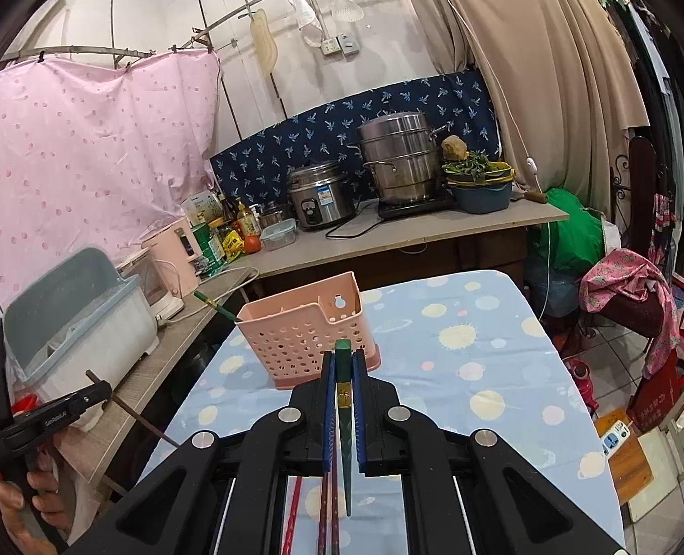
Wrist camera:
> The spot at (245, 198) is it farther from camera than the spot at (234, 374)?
Yep.
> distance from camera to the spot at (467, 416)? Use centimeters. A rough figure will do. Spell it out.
Twenty-nine centimetres.
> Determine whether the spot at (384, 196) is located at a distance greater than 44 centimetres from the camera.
Yep.
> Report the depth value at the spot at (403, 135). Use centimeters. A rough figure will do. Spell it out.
Eighty-three centimetres.
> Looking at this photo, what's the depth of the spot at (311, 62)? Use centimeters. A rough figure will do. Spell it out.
One hundred eleven centimetres.
